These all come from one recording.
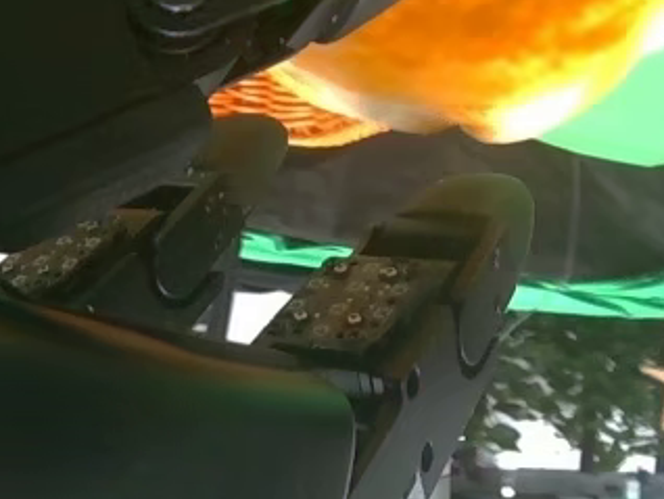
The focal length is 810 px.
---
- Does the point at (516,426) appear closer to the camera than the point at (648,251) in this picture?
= no
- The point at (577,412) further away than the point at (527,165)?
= yes
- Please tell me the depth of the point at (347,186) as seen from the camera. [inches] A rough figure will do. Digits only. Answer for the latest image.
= 37
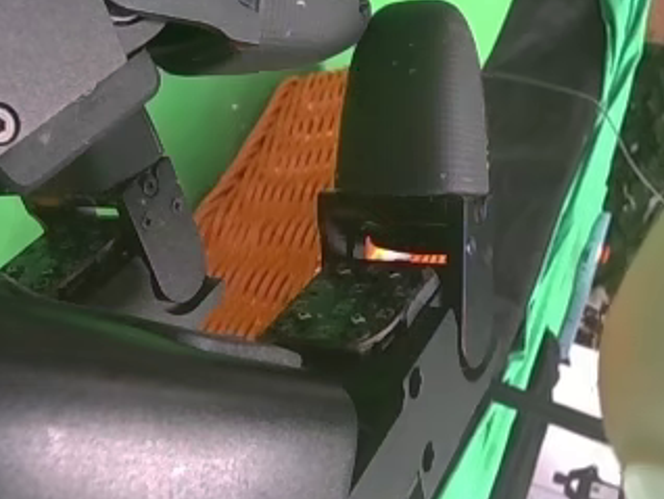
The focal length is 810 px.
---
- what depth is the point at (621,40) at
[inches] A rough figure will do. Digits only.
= 44
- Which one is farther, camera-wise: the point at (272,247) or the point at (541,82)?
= point at (541,82)
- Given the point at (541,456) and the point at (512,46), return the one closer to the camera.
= point at (512,46)
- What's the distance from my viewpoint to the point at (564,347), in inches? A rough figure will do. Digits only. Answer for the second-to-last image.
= 159
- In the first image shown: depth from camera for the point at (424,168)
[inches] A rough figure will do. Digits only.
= 38
